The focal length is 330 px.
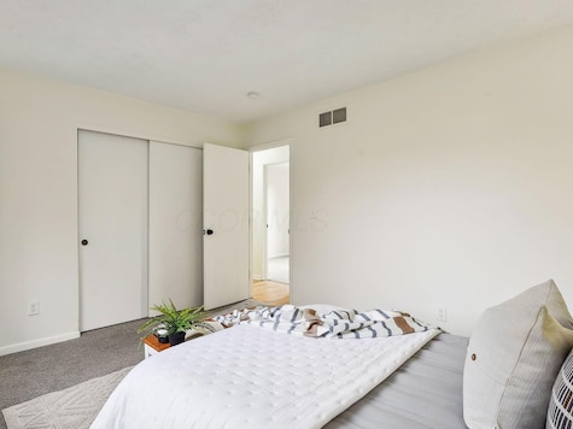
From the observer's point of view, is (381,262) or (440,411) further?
(381,262)

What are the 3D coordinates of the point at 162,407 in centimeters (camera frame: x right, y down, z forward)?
(-43, 66, 107)

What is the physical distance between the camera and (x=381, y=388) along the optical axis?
47.7 inches

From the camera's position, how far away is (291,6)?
6.71 ft

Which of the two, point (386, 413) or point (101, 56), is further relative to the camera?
point (101, 56)

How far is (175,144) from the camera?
386cm

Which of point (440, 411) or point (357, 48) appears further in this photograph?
point (357, 48)

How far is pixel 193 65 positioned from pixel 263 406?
266cm

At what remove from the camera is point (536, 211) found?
259 centimetres

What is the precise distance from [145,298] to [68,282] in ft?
2.90

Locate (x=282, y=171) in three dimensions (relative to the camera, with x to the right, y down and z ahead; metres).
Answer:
(-0.13, -1.03, 7.96)

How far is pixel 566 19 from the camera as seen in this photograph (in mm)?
2426

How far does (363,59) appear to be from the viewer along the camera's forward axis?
9.28 ft

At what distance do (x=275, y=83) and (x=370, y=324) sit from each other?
2425 mm

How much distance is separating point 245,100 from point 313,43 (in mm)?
1326

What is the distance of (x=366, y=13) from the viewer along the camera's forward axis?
218 cm

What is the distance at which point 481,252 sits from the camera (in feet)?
9.17

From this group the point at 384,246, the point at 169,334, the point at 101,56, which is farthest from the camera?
the point at 384,246

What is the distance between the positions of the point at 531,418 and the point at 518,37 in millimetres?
2698

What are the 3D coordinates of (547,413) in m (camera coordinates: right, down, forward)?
(0.67, 0.52, 0.92)

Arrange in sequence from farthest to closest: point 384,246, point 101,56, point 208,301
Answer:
point 208,301
point 384,246
point 101,56

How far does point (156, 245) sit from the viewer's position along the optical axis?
12.1ft

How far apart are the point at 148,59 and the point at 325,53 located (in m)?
1.43
